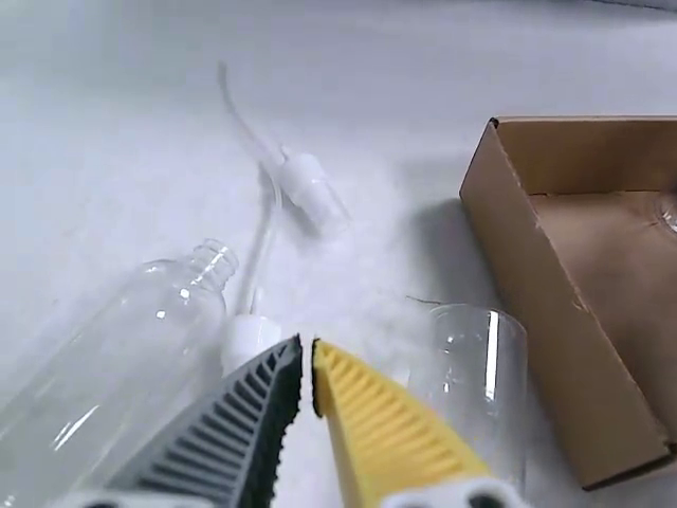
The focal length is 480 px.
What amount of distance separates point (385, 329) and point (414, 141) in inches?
5.22

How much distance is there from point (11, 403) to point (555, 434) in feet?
0.700

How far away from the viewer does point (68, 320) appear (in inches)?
8.09

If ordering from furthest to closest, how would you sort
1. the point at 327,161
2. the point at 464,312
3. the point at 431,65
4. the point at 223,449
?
1. the point at 431,65
2. the point at 327,161
3. the point at 464,312
4. the point at 223,449

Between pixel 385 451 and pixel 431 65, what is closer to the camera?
pixel 385 451

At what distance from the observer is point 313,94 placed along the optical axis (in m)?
0.312

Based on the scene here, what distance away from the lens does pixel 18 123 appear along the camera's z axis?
0.276 meters

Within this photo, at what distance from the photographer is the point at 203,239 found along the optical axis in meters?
0.237

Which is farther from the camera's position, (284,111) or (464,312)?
(284,111)

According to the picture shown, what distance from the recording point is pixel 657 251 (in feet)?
0.828

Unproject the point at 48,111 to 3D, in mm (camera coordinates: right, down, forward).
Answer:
(-173, -85, 284)

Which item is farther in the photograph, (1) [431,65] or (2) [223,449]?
(1) [431,65]

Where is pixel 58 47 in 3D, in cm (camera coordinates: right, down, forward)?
(-19.1, -14.1, 32.3)

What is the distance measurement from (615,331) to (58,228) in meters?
0.269

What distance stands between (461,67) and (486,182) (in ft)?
0.490

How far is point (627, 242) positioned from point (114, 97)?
308 millimetres

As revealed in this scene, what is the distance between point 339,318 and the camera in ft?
0.709

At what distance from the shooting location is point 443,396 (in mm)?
198

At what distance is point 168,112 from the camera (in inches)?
11.47

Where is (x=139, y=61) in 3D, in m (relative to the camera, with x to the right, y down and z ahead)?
(-0.134, -0.129, 0.319)

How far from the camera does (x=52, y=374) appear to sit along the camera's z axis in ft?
0.626

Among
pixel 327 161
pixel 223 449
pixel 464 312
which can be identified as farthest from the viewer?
pixel 327 161

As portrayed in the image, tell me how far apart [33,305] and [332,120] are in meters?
0.190
